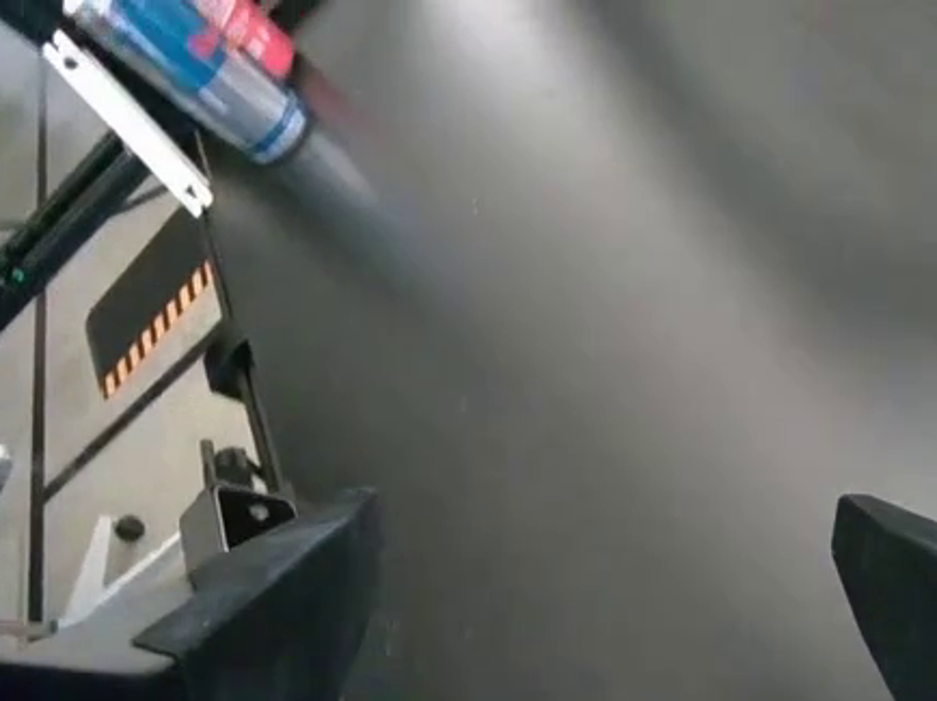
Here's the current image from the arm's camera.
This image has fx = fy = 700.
Relative to my gripper, is the can seen at column 232, row 78 on the left or the right?
A) left
B) right

A) left

How far must the jaws travel forward to reach the level of the can seen at column 232, row 78?
A) 0.377 metres
B) 0.586 metres

A) 0.377 metres

Wrist camera view: which way, up or down, to aim the gripper at the can seen at column 232, row 78?
A) down
B) up

B) up

